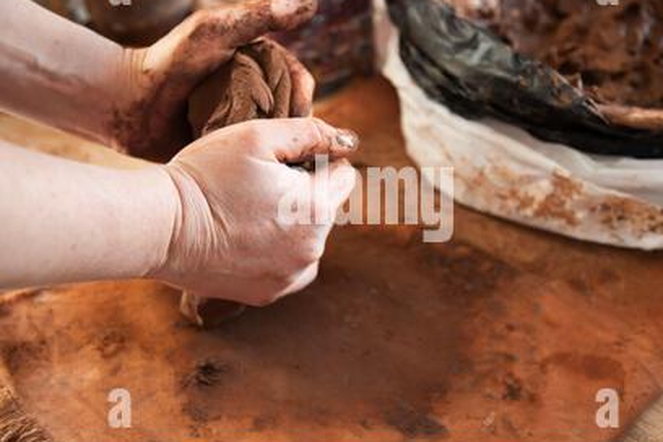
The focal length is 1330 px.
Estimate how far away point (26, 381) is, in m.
0.760
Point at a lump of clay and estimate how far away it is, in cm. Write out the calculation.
Location: (229, 108)
Edges: (200, 322), (252, 43)
Size in pixels = √((252 - 200)² + (322 - 43)²) = 284 px
Real size ≈ 16.0 cm
Distance = focal length × real size / size in pixels = 1330 × 16.0 / 284 = 74.9 cm
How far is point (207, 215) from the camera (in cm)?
68.9
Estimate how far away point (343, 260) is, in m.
0.842
